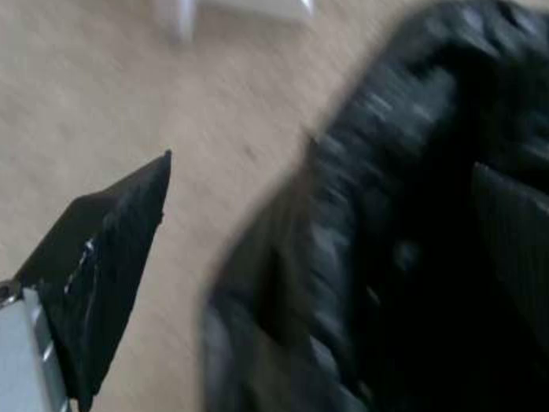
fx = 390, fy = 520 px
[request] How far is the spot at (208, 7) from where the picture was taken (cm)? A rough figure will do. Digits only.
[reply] 44
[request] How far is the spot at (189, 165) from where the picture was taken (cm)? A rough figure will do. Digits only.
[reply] 40
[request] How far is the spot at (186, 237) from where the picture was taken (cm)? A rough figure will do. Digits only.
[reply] 39
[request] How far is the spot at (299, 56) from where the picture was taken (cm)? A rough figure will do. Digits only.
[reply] 45
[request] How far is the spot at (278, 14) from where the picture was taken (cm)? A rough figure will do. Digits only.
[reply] 45
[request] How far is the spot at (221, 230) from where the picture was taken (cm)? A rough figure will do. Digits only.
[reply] 39
